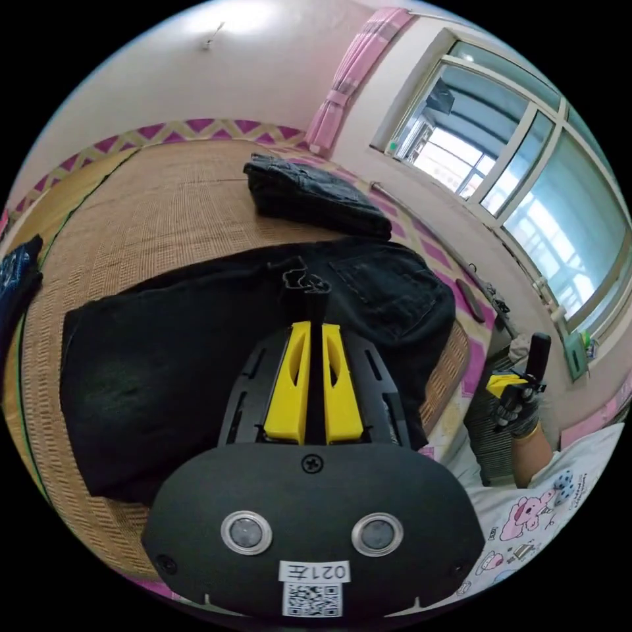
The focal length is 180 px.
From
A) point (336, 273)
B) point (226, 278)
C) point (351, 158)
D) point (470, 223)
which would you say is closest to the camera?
point (226, 278)

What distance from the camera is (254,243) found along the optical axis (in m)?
0.297

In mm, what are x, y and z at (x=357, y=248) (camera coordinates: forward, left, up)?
(372, -80, 155)

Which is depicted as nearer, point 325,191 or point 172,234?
point 172,234

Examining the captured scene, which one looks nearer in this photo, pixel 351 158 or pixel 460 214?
pixel 460 214

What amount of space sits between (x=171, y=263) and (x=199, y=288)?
9.3 cm

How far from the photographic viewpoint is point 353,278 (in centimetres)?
31.2

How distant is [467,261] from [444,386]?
3.136ft

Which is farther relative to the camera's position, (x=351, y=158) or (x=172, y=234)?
(x=351, y=158)

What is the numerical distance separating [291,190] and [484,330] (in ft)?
2.409

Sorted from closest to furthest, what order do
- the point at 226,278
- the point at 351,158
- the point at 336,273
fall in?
the point at 226,278
the point at 336,273
the point at 351,158

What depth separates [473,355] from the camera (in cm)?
38.6

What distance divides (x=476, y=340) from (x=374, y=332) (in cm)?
43.5

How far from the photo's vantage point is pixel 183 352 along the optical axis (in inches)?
6.07

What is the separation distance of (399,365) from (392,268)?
0.738 feet

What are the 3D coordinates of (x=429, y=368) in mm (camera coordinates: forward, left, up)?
(269, -181, -77)

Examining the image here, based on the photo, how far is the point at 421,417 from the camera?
236 mm

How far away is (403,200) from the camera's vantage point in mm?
1010

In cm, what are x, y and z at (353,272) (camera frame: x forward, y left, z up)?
(32.2, -5.9, 8.8)

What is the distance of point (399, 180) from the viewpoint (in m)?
0.978

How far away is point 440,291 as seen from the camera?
39.0 cm

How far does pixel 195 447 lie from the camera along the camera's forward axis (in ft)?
0.371

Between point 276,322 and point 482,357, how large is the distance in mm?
569
